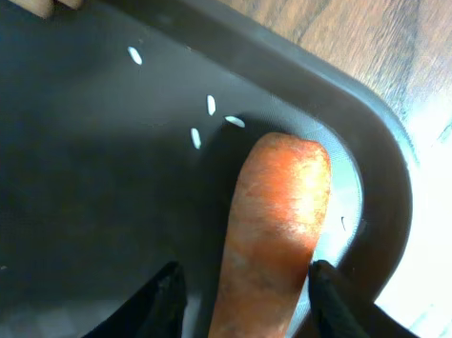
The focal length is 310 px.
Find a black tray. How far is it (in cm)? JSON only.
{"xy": [85, 195], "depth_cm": 11.3}
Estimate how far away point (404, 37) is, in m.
0.105
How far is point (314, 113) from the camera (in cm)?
10.6
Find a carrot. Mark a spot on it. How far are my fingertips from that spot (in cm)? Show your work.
Where the fingertips would meet: at (244, 276), depth: about 9.5 cm
Carrot: at (281, 191), depth: about 8.8 cm
Forward = object depth - fingertip depth = 8.8 - 9.5 = -0.7 cm
Right of the fingertips: about 1.1 cm
Down from the fingertips: about -2.7 cm
Straight-line distance = sqrt(forward^2 + right^2 + down^2) = sqrt((-0.7)^2 + 1.1^2 + (-2.7)^2) = 3.0 cm
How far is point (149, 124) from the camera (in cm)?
10.8
